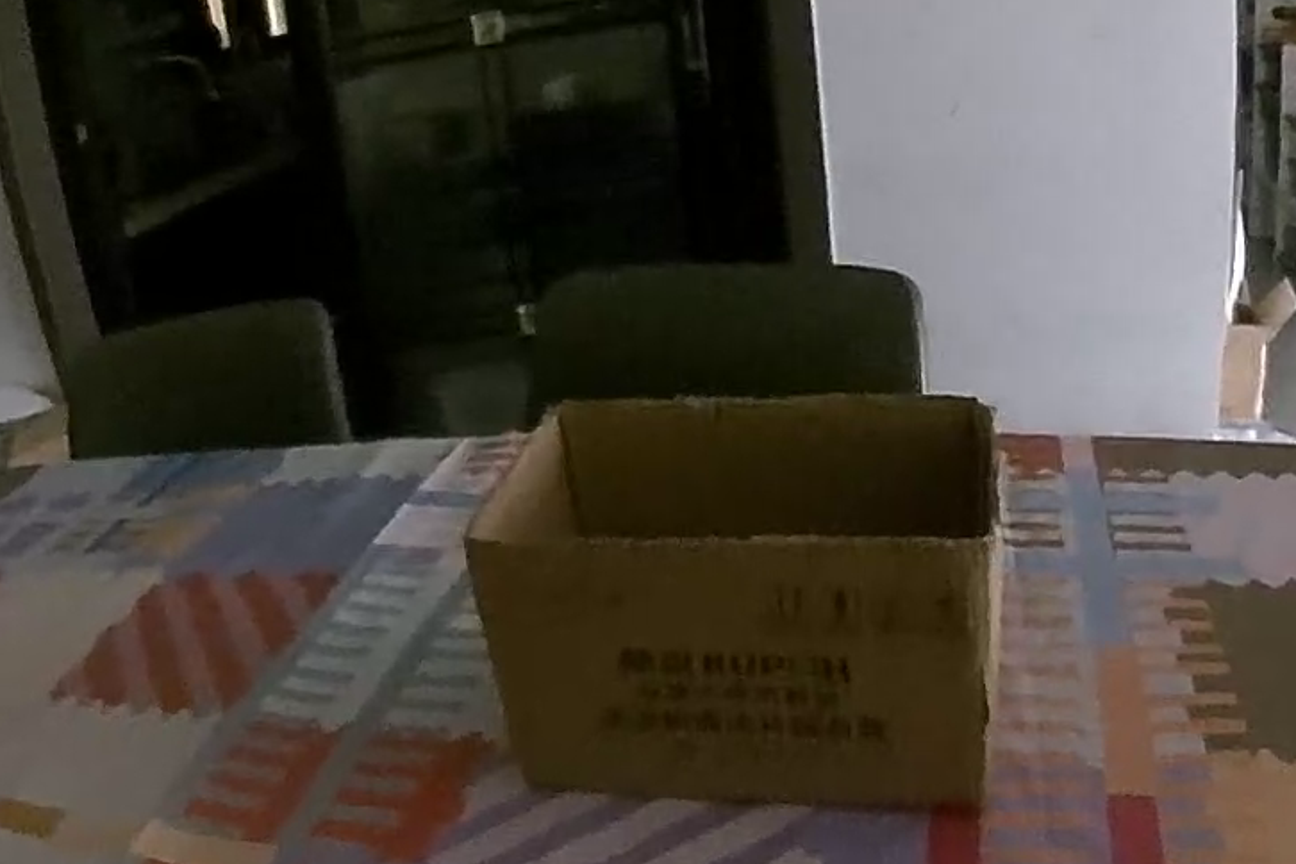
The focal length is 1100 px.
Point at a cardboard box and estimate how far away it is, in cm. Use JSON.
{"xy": [718, 598], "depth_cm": 46.5}
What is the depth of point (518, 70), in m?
1.61
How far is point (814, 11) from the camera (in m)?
1.38
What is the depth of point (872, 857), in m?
0.50
